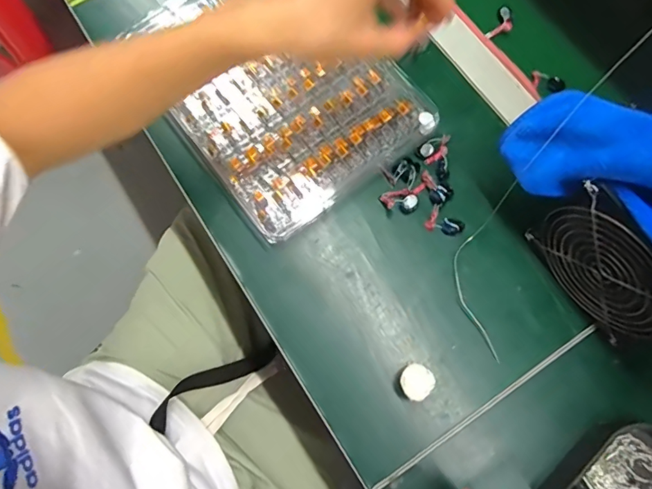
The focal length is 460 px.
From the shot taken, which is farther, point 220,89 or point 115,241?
point 115,241

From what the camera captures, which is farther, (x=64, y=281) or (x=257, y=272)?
(x=64, y=281)

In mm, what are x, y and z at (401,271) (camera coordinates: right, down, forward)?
(67, 24, 416)

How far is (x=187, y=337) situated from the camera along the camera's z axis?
61.9cm

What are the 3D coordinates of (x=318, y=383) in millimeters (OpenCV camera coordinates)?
(-6, 116, 389)

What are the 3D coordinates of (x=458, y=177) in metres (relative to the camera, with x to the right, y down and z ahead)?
(0.128, -0.064, 0.447)

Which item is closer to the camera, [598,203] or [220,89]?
[598,203]

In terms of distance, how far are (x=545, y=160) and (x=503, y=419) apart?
208 mm

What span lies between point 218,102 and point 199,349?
33.1 cm

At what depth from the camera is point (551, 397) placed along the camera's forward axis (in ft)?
1.26

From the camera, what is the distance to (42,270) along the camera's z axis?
1180 mm

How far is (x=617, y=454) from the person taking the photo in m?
0.36

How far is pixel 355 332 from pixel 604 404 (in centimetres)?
21.4

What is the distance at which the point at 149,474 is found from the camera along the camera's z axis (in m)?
0.46

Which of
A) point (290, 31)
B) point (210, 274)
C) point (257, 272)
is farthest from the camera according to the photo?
point (210, 274)

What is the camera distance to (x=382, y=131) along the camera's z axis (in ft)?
1.41

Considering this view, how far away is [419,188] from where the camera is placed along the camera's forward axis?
1.433ft

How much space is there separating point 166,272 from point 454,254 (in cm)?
40.8

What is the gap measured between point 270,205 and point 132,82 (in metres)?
0.15

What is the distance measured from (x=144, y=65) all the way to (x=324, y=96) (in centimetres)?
17.1

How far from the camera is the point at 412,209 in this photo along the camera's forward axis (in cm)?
42.9

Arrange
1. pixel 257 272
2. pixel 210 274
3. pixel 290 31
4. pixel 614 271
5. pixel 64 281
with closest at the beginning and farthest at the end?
1. pixel 290 31
2. pixel 614 271
3. pixel 257 272
4. pixel 210 274
5. pixel 64 281

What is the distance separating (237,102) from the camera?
17.18 inches
